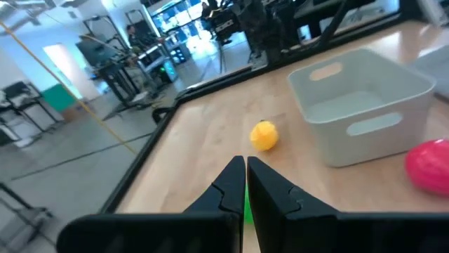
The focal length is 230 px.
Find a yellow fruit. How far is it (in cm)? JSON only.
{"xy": [264, 135], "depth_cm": 37.3}
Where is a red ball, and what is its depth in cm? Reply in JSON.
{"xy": [429, 165], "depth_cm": 21.4}
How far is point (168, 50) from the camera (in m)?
4.86
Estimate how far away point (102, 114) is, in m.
5.07
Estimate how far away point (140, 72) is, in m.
4.46
